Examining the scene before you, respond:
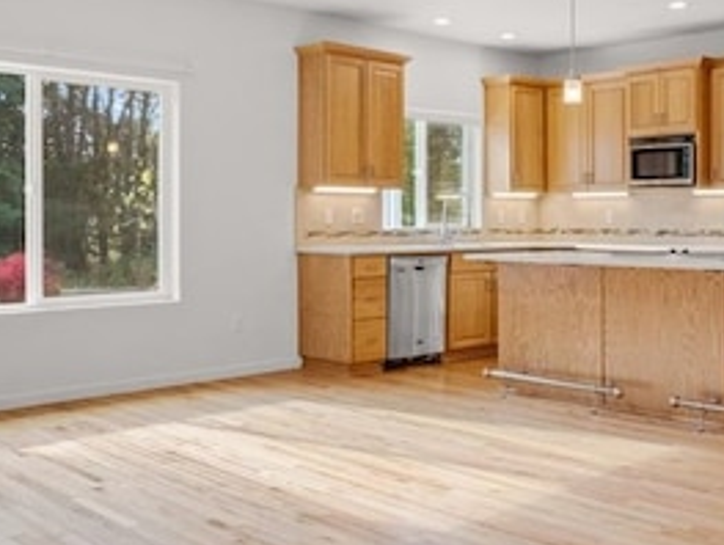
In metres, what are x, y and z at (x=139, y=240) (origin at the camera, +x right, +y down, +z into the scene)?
(-1.47, -0.22, 6.49)

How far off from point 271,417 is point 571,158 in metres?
4.12

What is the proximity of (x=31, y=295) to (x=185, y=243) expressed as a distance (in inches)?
40.7

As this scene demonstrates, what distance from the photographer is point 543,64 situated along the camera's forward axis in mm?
8961

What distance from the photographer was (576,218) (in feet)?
28.4

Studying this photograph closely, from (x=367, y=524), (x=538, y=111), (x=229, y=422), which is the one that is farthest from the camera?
(x=538, y=111)

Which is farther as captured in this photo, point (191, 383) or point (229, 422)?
point (191, 383)

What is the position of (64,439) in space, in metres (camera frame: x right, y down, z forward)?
(-1.50, 0.84, 5.05)

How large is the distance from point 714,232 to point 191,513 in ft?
17.8

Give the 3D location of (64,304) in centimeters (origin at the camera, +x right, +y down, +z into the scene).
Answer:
(-182, 18, 609)

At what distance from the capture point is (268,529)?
3515mm

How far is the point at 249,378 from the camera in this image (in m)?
6.80

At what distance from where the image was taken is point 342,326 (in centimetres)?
684

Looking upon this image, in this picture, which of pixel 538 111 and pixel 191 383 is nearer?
pixel 191 383

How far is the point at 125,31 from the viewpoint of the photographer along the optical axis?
244 inches

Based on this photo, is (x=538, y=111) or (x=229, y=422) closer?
(x=229, y=422)

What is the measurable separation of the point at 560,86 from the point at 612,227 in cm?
139

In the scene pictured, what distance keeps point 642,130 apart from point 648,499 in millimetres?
4592

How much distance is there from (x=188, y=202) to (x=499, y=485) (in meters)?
3.39

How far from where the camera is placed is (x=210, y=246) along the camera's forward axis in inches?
262

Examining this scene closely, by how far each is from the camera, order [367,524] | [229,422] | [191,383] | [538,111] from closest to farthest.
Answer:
[367,524] < [229,422] < [191,383] < [538,111]

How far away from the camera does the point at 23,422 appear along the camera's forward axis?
5.50 m

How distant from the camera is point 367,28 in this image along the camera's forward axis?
7615mm
